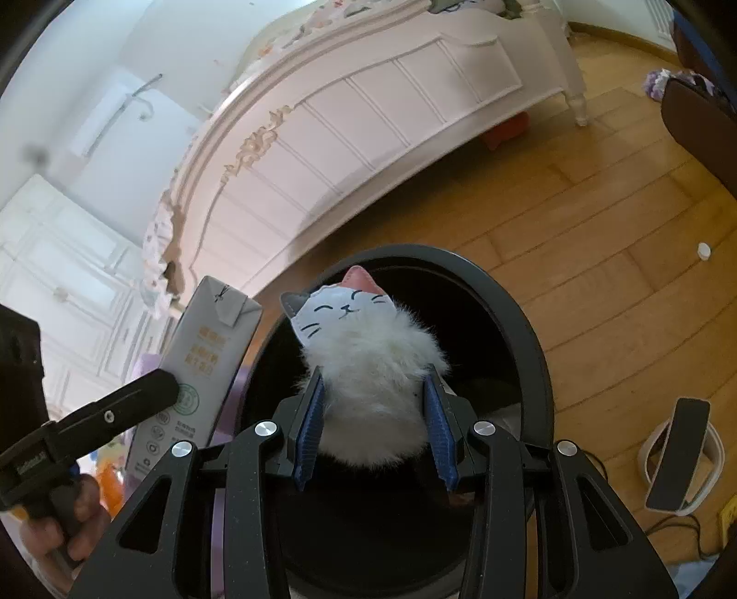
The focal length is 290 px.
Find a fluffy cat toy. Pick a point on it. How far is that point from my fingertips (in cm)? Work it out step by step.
Where the fingertips would meet: at (372, 385), depth ~ 12.9 cm
Fluffy cat toy: at (372, 352), depth ~ 10.7 cm
Ahead = object depth - fingertip depth = 10.7 - 12.9 = -2.2 cm
Right of the fingertips ~ 0.0 cm
Down from the fingertips ~ -1.9 cm
Total distance = sqrt(ahead**2 + right**2 + down**2) = sqrt((-2.2)**2 + 0.0**2 + (-1.9)**2) = 2.9 cm
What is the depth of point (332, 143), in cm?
73.9
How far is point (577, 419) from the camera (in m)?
0.397
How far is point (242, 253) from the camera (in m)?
1.038
